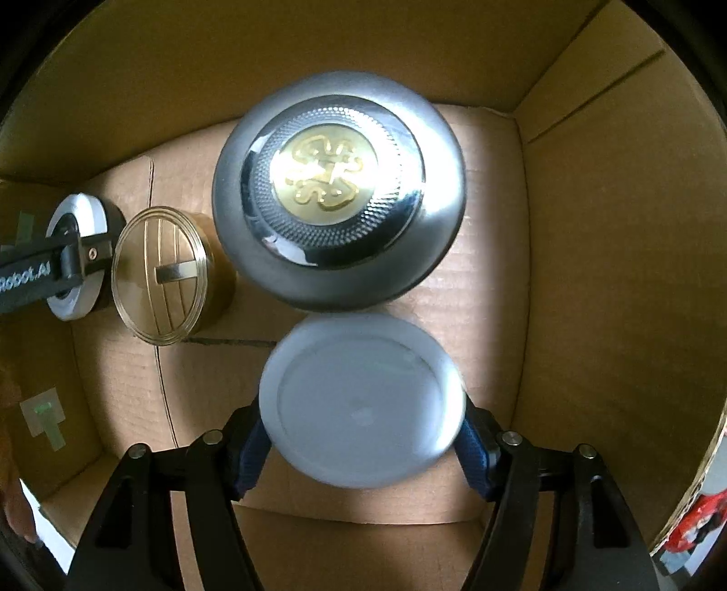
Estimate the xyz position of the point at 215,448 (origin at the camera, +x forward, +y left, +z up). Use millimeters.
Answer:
(66, 42, -41)

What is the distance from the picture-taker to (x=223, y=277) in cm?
10.9

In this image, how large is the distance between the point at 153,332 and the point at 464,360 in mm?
137

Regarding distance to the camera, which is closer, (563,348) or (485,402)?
(563,348)

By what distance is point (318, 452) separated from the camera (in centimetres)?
8.1

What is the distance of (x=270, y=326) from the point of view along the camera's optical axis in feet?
0.388

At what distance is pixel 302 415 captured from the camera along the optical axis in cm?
8.0

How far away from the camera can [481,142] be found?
0.098 metres

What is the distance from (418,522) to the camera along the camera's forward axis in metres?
0.130

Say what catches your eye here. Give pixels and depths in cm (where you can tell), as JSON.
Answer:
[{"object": "white jar", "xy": [361, 400], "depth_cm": 7.8}, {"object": "gold-lidded jar", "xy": [164, 273], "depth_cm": 9.3}, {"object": "big silver jar", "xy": [336, 191], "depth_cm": 5.4}, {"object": "compact", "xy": [77, 218]}]

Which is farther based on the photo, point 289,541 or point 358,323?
point 289,541

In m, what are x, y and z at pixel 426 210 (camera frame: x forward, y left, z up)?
(0.056, -0.014, 0.021)

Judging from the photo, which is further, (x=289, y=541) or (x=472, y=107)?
(x=289, y=541)

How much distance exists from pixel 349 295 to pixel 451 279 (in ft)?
0.200

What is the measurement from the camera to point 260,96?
0.282 ft

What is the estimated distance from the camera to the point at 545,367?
9.4 cm

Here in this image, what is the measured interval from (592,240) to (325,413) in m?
0.101
